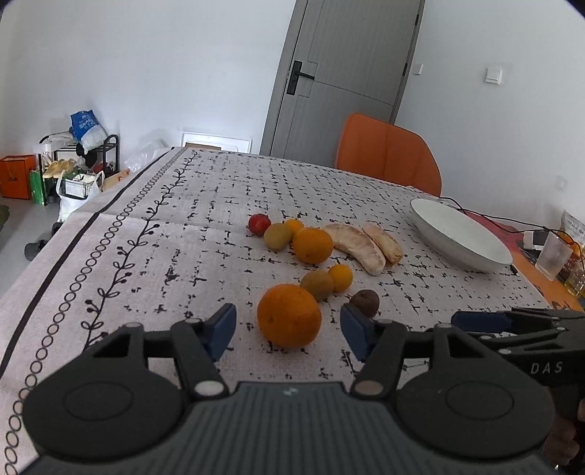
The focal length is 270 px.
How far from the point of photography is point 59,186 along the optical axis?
1197mm

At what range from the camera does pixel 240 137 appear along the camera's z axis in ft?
5.498

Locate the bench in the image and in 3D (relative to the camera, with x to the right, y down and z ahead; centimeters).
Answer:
(146,263), at (-12.1, 1.6, 20.7)

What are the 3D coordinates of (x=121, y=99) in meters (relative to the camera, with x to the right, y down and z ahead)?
(-1.132, -0.969, 1.369)

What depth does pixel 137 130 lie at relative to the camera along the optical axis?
1.512 metres

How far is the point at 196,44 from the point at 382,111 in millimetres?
1336

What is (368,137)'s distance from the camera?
85.1 cm

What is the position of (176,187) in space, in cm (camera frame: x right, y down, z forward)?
(-15.6, -7.7, 34.6)

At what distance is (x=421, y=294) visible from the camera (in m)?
0.263

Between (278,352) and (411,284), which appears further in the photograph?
(411,284)

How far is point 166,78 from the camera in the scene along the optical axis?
4.500ft

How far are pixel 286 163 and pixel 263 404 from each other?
555 mm

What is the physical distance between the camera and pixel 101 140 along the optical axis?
1360 mm

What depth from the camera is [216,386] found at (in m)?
0.060

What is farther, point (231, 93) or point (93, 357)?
point (231, 93)

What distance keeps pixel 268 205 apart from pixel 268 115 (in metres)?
1.489

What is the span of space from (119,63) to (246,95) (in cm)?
93.5

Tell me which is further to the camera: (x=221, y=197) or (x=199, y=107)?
(x=199, y=107)
